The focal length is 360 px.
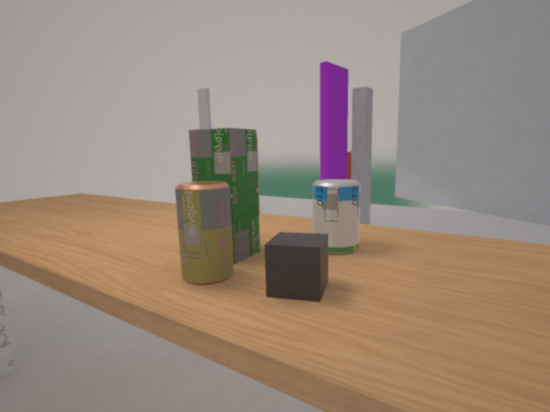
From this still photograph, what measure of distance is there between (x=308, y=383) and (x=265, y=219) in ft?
1.903

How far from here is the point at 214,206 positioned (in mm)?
425

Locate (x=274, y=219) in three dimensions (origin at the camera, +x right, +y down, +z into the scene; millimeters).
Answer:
(-1, 31, 831)

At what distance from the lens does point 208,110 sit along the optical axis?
2.664 metres

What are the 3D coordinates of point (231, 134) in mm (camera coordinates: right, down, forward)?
(-58, -96, 490)

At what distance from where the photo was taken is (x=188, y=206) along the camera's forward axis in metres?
0.422

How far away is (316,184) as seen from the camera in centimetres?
54.4

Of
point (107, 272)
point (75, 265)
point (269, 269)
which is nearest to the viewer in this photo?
point (269, 269)

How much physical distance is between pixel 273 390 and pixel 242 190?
3.234 ft

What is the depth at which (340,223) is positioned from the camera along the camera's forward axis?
0.532m

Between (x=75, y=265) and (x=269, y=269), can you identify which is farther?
(x=75, y=265)

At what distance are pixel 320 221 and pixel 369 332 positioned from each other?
0.805 ft

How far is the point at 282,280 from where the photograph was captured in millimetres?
389

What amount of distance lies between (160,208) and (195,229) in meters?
0.651

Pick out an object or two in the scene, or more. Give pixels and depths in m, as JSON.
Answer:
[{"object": "box", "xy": [237, 169], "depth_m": 0.506}, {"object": "cube", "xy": [296, 266], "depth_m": 0.381}, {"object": "can", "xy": [204, 231], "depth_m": 0.425}]

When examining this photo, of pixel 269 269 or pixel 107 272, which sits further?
pixel 107 272

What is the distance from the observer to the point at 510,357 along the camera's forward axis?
0.271m

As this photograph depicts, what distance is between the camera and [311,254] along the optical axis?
1.229ft
